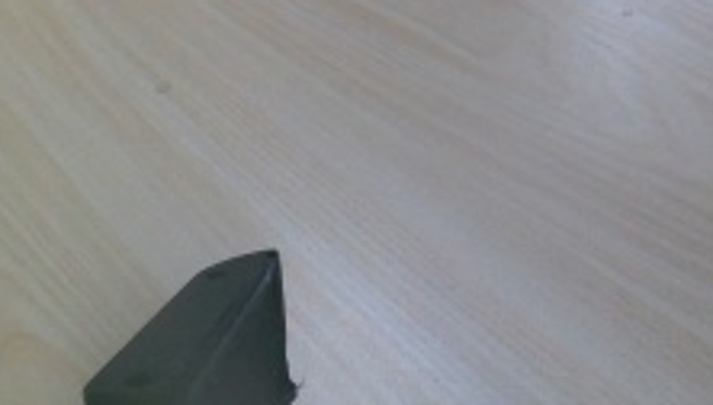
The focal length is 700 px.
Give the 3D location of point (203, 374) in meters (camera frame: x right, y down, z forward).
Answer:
(-0.015, 0.018, 0.074)

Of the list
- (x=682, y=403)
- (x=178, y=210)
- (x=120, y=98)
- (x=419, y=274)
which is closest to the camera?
(x=682, y=403)

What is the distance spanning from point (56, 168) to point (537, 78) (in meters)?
0.155

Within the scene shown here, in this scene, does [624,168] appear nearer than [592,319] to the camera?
No

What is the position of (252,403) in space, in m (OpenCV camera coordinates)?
(-0.013, 0.026, 0.090)

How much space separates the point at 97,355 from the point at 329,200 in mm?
71

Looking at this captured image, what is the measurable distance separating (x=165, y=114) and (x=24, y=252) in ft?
0.204

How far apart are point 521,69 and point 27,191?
15.9 cm

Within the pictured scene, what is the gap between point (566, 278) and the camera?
166 mm

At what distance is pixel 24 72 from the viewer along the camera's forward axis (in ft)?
0.924

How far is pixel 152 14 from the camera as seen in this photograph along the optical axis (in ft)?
0.955

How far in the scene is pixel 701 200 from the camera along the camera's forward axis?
0.172 m

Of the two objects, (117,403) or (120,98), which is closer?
(117,403)

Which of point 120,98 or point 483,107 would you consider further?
point 120,98

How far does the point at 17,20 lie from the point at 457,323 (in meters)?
0.238

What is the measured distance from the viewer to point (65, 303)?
0.197 meters

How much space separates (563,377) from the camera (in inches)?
5.84

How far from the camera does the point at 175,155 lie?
0.752 ft

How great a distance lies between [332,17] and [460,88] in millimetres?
66

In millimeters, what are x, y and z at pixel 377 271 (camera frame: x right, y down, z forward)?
(6, 18, 181)

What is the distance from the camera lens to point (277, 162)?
217 mm

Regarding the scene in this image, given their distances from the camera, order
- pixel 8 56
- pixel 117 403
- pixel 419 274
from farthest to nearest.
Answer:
pixel 8 56
pixel 419 274
pixel 117 403

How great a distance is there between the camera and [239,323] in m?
0.085
